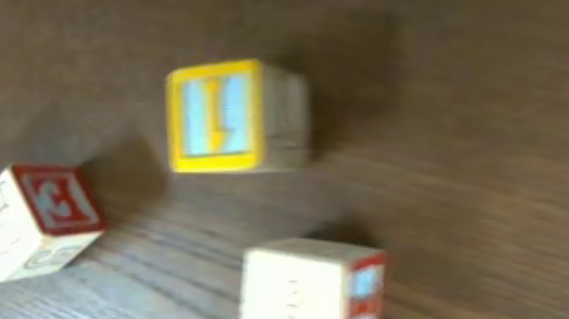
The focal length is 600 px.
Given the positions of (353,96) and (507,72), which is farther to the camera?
(353,96)

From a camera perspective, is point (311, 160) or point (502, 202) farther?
point (311, 160)

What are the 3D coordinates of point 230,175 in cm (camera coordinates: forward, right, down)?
(20.7, -1.8, 0.6)

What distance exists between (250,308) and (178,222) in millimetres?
60

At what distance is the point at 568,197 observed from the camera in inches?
6.14

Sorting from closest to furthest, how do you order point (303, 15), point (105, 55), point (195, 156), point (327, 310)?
1. point (327, 310)
2. point (195, 156)
3. point (303, 15)
4. point (105, 55)

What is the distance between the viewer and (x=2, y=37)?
0.26 meters

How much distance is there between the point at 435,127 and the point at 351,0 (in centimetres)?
4.9

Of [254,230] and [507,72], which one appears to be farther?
[254,230]

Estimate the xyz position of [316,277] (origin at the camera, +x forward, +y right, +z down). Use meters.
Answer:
(0.157, 0.009, 0.032)

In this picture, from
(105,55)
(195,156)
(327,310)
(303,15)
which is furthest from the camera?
(105,55)

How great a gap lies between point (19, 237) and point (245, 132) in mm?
94

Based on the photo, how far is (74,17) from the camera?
24.3 centimetres

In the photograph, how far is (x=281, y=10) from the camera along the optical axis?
20.0 cm

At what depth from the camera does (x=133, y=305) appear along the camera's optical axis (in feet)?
0.74

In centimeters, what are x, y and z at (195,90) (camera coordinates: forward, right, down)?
(17.7, -2.5, -2.0)

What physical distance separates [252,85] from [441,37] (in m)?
0.06

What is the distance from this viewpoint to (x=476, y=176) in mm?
168

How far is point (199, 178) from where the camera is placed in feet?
0.70

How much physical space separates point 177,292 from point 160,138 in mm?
56

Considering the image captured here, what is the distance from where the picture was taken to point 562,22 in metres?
0.16

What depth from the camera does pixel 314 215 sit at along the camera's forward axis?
19.2 centimetres

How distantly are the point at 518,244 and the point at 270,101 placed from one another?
0.267ft
